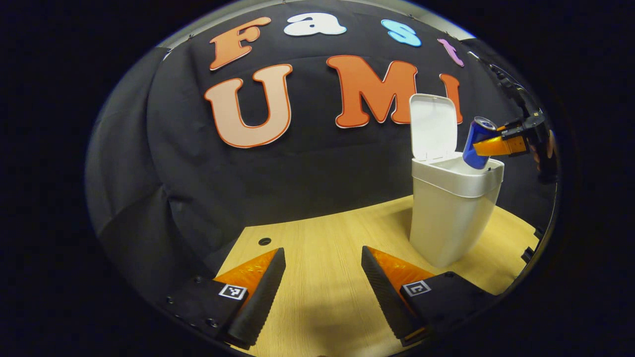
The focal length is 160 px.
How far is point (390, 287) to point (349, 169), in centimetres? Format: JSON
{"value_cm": 47.0}
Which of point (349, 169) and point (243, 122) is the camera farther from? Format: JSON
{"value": "point (349, 169)"}
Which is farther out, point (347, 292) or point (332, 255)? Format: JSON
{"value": "point (332, 255)"}
